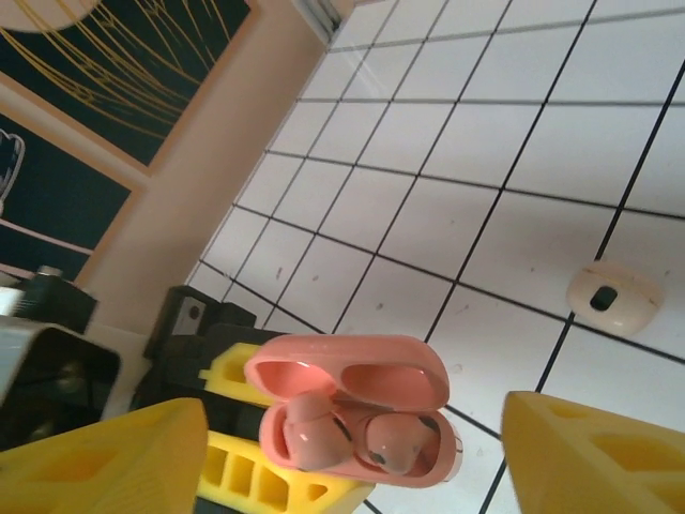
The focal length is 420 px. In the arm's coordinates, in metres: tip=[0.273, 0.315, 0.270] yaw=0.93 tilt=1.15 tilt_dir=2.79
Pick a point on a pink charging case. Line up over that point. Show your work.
Pink charging case: at (353, 411)
Going straight down, the gripper lands at: (403, 437)
Error right in the picture ~ -0.016 m
Error up in the picture ~ 0.009 m
Picture right, in the arm's axes = (cos(yaw), sin(yaw)) = (cos(0.93), sin(0.93)) = (0.598, 0.802)
Picture up, in the arm's axes = (-sin(yaw), cos(yaw)) = (-0.802, 0.598)
Move = error right * picture right + error up * picture up = -0.016 * (0.598, 0.802) + 0.009 * (-0.802, 0.598) = (-0.017, -0.007) m
Target = tip + move = (0.273, 0.315) + (-0.017, -0.007) = (0.256, 0.308) m
Distance to move = sqrt((-0.017)**2 + (-0.007)**2) = 0.018 m
Lined up before moving (within 0.02 m)? 0.018 < 0.02, so yes
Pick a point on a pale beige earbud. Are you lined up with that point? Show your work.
Pale beige earbud: at (612, 297)
Going straight down, the gripper lands at: (403, 437)
Error right in the picture ~ 0.065 m
Error up in the picture ~ 0.114 m
Picture right, in the arm's axes = (cos(yaw), sin(yaw)) = (cos(0.93), sin(0.93)) = (0.598, 0.802)
Picture up, in the arm's axes = (-sin(yaw), cos(yaw)) = (-0.802, 0.598)
Move = error right * picture right + error up * picture up = 0.065 * (0.598, 0.802) + 0.114 * (-0.802, 0.598) = (-0.053, 0.120) m
Target = tip + move = (0.273, 0.315) + (-0.053, 0.120) = (0.220, 0.435) m
Distance to move = sqrt((-0.053)**2 + 0.120**2) = 0.131 m
Lined up (within 0.02 m)? 0.131 >= 0.02, so no
